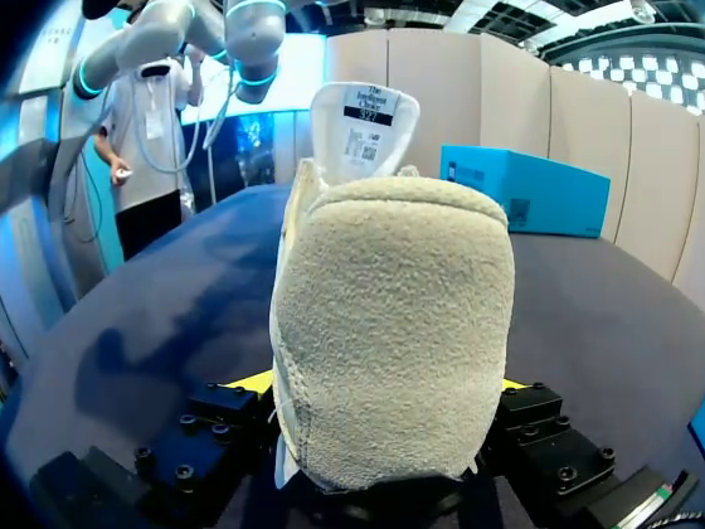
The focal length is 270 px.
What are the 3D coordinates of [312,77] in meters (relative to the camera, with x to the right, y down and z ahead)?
(-0.318, -1.353, 1.565)

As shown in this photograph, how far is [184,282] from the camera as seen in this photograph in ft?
0.883

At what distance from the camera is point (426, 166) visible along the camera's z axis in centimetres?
177.0

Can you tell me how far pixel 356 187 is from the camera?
0.203 ft

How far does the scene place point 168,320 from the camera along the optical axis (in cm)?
20.3

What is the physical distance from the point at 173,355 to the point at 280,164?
2078mm

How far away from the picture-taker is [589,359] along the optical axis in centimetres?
13.3

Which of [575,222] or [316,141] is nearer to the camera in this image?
[316,141]

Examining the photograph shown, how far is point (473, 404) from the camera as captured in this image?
55 millimetres

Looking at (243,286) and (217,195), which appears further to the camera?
(217,195)

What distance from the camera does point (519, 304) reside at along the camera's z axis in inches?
8.31

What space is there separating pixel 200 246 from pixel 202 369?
0.283 meters

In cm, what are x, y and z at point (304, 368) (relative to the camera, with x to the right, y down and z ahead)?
(-1.2, 2.5, 6.1)

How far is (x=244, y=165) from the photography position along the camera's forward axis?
195.3cm

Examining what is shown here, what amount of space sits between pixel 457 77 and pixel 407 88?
378 mm

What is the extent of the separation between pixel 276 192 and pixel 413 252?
2.557 ft

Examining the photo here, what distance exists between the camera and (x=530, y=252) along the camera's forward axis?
1.054 ft

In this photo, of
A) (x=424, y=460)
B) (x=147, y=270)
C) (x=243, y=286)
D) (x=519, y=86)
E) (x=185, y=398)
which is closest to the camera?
(x=424, y=460)

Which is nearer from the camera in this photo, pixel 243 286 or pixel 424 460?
pixel 424 460

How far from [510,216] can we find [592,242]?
0.720 feet

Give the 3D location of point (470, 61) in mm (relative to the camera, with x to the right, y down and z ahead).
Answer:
(785, -1463, 1333)

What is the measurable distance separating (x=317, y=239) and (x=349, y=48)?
2.218 meters

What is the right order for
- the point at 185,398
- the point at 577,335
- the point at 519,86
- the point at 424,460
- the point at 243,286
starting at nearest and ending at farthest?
the point at 424,460 → the point at 185,398 → the point at 577,335 → the point at 243,286 → the point at 519,86
